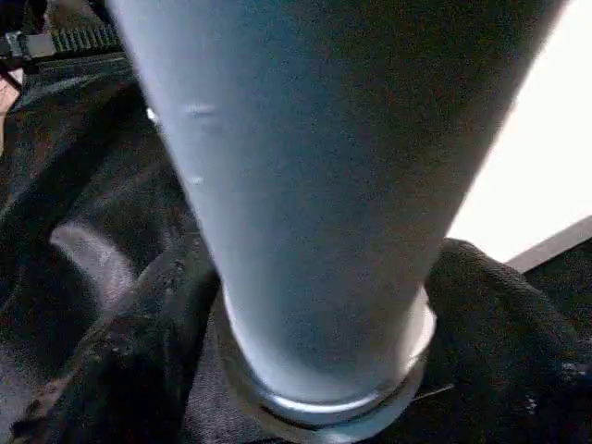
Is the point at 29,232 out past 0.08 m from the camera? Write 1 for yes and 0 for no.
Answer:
1
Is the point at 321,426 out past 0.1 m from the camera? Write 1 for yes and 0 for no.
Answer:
0
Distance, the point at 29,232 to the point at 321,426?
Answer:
I'd say 13.9 cm.
